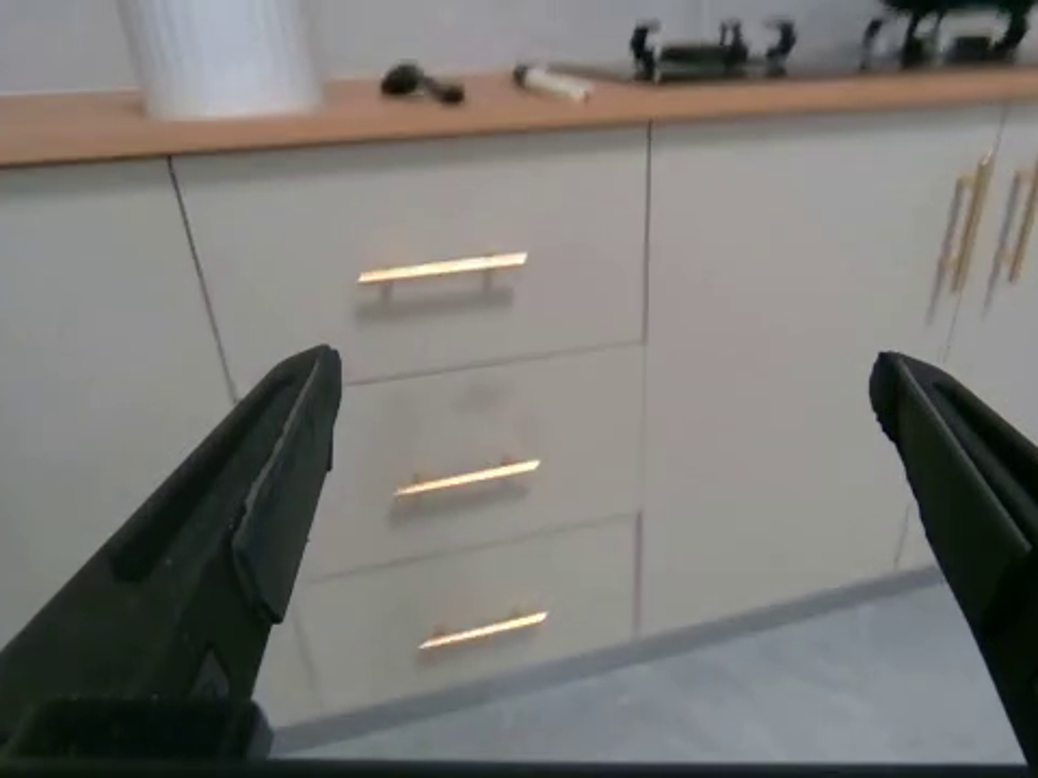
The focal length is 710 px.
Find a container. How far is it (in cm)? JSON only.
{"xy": [217, 55], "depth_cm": 57.0}
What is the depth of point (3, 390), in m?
0.61
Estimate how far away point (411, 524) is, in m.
0.82
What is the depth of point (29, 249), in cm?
57.3
